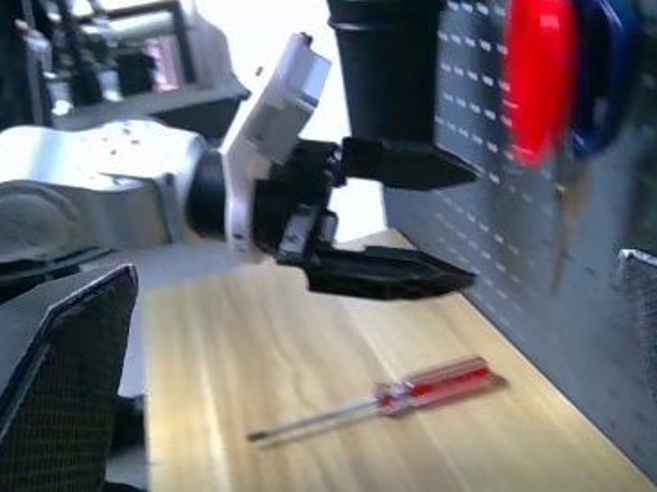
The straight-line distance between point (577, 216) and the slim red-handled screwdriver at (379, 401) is 18.5 centimeters.
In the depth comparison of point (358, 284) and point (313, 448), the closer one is point (358, 284).
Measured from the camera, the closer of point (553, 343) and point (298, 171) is point (298, 171).
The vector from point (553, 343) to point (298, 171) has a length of 23.0 centimeters.
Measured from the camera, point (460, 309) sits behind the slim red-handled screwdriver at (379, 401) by 10.6 centimeters.
